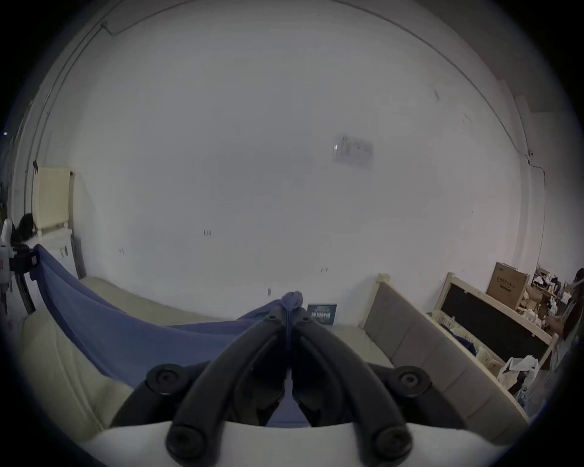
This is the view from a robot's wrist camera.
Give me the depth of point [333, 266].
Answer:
About 86.9 cm
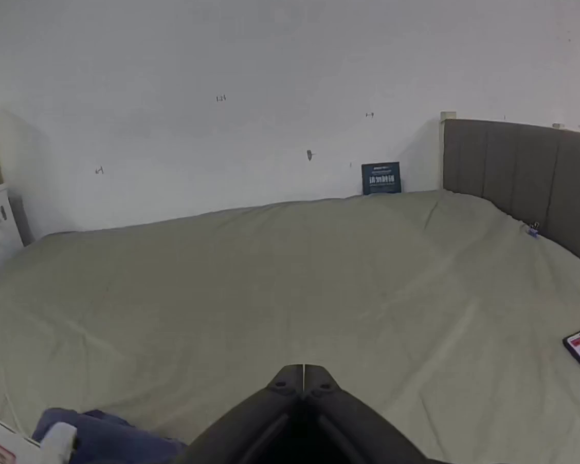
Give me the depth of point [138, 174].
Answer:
About 118.8 cm
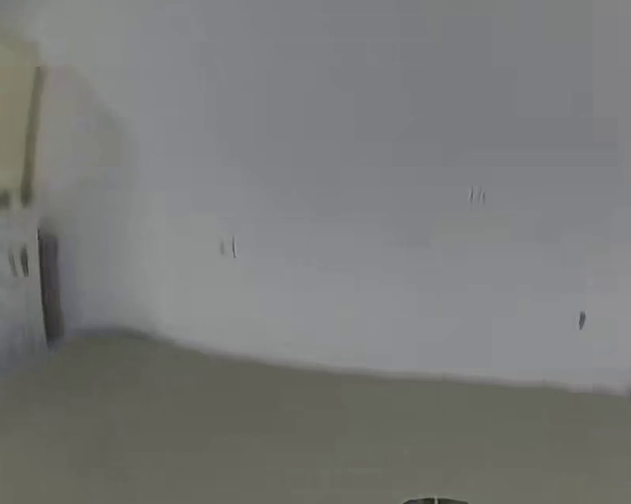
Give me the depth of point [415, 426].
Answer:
About 79.9 cm
